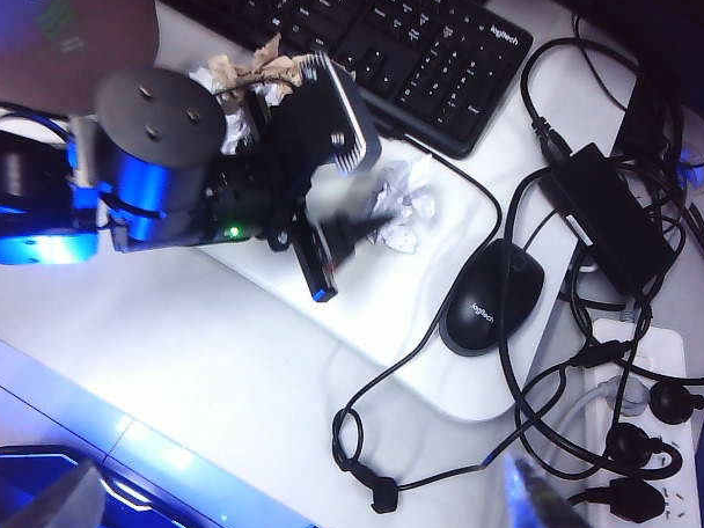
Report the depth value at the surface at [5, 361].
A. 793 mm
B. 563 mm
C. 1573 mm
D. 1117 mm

D. 1117 mm

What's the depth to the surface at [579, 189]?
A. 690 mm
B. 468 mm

B. 468 mm

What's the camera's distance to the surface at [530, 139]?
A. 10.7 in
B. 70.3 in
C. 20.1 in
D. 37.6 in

C. 20.1 in

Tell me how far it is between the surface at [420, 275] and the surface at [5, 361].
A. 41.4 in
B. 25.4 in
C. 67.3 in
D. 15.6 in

A. 41.4 in

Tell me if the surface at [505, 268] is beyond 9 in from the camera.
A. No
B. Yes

B. Yes

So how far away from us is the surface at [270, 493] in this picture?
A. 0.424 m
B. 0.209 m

A. 0.424 m

